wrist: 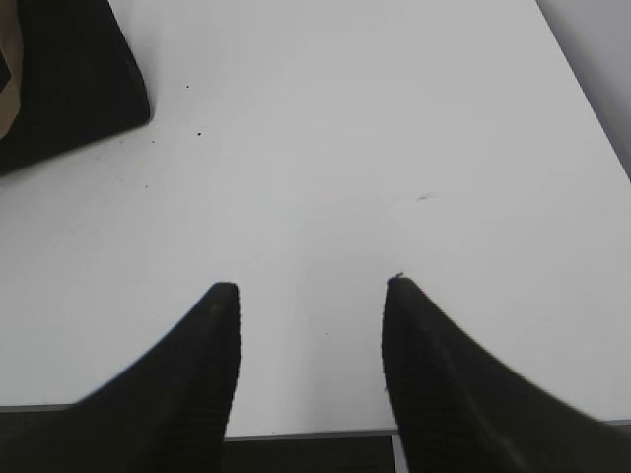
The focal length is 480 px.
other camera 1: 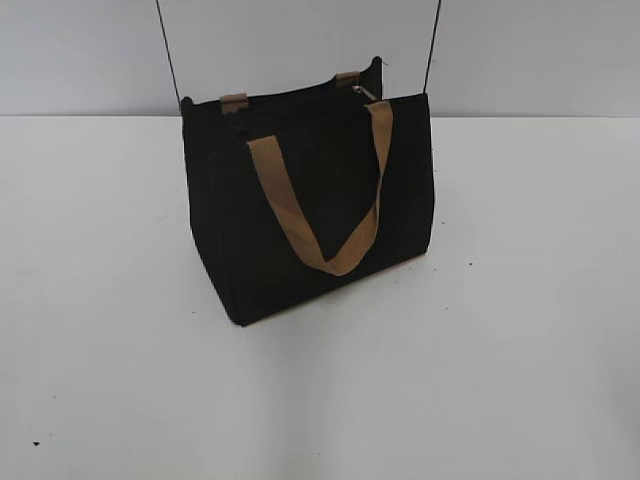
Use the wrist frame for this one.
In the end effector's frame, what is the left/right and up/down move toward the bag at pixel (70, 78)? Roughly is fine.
17 centimetres left / 2 centimetres up
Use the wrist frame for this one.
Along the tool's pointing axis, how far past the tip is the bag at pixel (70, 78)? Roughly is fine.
27 centimetres
